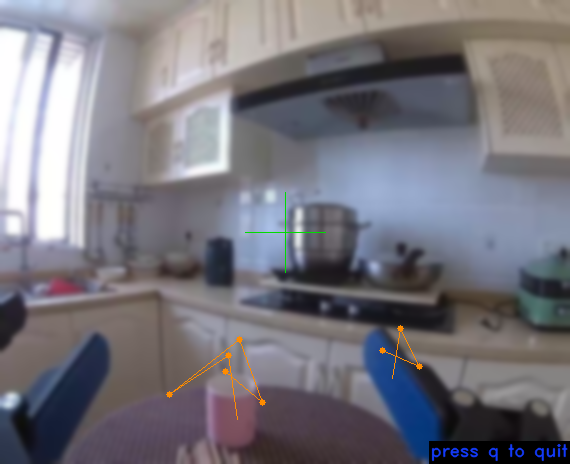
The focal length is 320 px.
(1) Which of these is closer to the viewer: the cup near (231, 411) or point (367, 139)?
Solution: The cup near (231, 411)
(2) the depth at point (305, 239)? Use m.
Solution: 1.172 m
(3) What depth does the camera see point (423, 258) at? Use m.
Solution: 1.053 m
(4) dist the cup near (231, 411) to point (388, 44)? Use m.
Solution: 1.239 m
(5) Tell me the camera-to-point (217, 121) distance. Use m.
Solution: 1.486 m
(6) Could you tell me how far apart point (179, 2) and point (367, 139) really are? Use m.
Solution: 1.319 m
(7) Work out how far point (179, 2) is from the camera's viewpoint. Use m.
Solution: 1.413 m
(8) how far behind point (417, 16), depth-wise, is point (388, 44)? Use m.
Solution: 0.156 m
